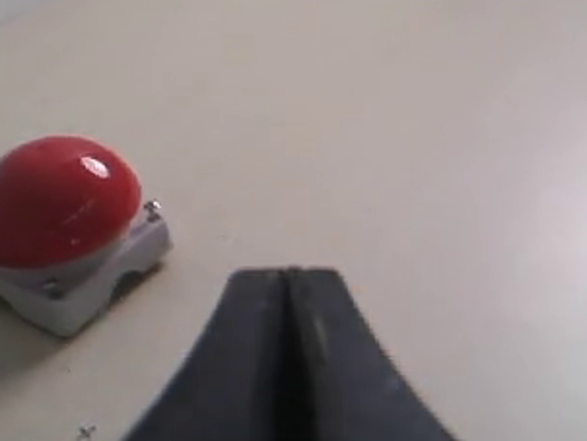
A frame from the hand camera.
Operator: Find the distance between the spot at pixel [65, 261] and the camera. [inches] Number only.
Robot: 19.3
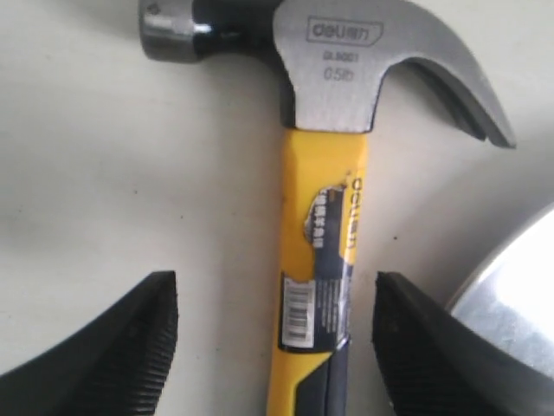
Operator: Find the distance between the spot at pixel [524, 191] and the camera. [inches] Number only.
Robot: 6.1
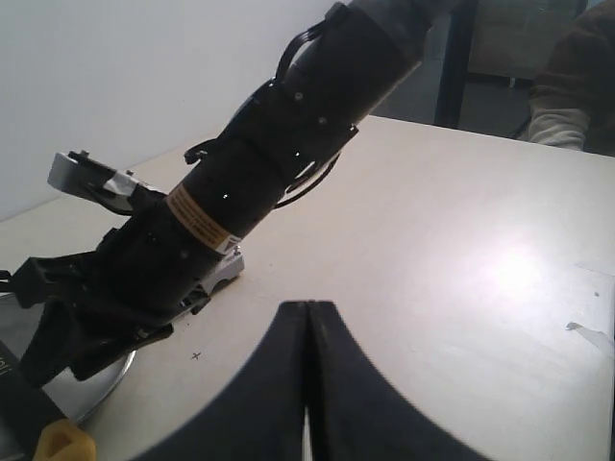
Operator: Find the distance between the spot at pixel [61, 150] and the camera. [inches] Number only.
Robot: 26.8
